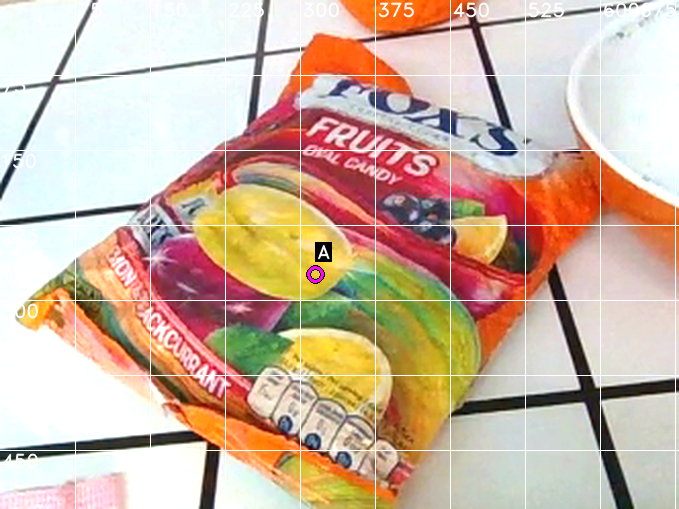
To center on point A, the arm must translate left.
